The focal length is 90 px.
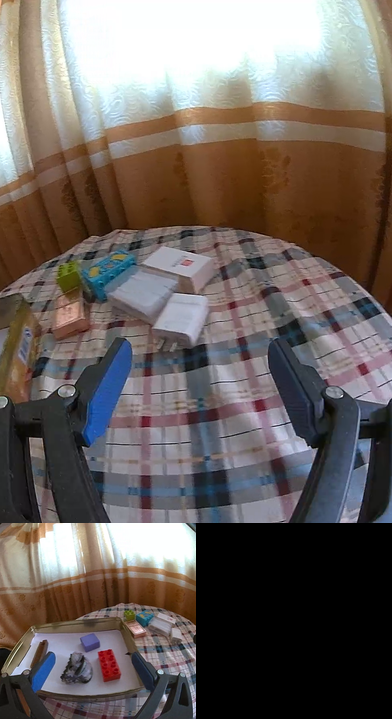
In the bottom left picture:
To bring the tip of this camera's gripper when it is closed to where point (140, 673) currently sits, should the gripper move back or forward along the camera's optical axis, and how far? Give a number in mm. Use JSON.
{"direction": "back", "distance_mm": 53}

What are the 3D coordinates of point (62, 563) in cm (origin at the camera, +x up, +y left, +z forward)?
(51.9, 30.9, 66.6)

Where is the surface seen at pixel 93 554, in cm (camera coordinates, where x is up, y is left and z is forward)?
(41.0, 2.3, 46.0)

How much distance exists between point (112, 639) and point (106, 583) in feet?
1.430

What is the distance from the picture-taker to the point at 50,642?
0.241 meters

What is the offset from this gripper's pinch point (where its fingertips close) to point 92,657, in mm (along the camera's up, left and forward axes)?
(-39, 5, 65)

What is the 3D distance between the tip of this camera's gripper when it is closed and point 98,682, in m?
0.070

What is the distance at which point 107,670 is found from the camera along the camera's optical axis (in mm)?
139

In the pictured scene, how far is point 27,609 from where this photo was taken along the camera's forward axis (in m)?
0.778

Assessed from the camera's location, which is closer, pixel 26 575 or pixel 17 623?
pixel 17 623

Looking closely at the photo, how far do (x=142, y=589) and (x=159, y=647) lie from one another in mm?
395

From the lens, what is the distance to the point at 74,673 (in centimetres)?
12.7

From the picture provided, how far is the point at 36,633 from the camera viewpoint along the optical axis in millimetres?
262

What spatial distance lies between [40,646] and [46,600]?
0.997 m

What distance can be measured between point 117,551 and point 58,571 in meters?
0.584

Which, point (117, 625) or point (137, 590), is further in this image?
point (137, 590)

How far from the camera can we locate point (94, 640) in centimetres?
21.5

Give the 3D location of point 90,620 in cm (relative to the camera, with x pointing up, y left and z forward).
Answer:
(0.0, 2.2, 25.9)

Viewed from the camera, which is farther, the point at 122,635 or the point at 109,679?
the point at 122,635

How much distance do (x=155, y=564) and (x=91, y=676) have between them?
52.6 cm

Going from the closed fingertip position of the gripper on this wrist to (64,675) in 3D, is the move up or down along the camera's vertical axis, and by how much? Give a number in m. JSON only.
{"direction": "down", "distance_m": 0.047}

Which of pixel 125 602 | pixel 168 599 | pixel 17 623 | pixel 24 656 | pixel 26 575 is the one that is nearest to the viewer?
pixel 24 656

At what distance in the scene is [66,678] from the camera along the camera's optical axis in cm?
12.2

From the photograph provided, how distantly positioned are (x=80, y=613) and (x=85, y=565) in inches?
16.99

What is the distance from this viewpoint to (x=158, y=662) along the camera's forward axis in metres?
0.161

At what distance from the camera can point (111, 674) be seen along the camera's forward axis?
13.6 centimetres

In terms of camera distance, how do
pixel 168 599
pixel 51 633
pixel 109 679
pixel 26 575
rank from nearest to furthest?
pixel 109 679
pixel 51 633
pixel 168 599
pixel 26 575
